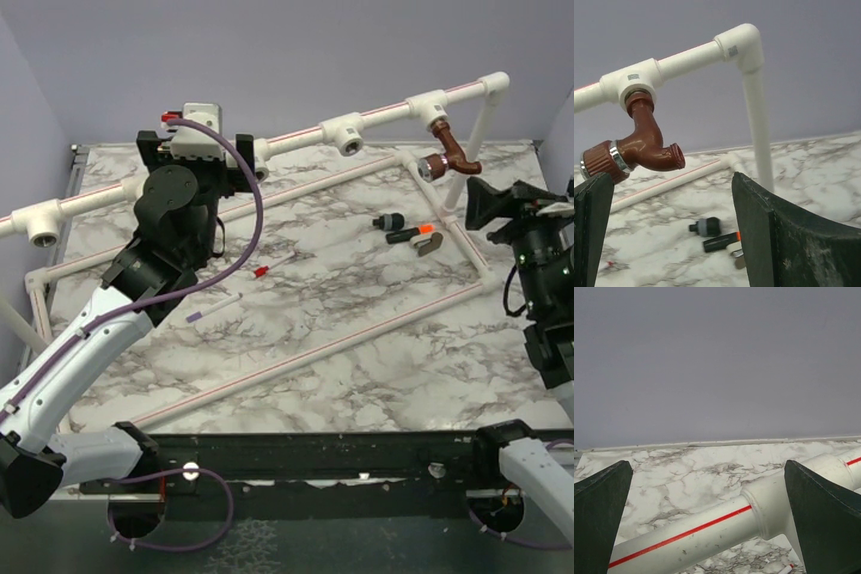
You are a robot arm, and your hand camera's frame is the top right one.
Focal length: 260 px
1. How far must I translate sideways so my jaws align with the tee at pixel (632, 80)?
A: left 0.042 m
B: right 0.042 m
A
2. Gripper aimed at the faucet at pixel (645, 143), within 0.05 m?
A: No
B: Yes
B
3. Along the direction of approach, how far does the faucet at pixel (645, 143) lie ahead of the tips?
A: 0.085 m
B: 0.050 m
B
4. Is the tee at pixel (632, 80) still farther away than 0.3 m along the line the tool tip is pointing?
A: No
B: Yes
A
